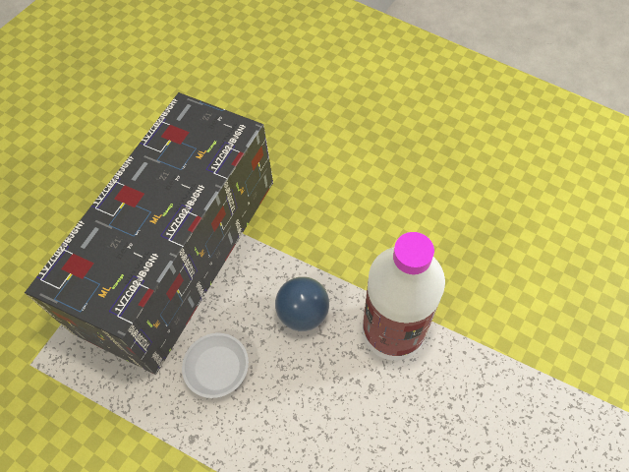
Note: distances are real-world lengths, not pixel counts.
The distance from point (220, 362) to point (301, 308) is 101 millimetres.
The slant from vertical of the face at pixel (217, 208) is 0°.
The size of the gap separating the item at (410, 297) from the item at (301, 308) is 35 millimetres.
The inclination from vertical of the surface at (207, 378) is 90°.
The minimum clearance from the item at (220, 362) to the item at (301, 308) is 43 millimetres.
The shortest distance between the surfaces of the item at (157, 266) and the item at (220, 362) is 20 millimetres.
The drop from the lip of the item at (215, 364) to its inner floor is 11 millimetres.
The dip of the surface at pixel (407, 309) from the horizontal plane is 62°.
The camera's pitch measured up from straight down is 29°.
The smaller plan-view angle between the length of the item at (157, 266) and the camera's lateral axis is 64°.
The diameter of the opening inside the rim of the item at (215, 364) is 58 millimetres.
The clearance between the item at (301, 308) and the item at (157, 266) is 76 millimetres.
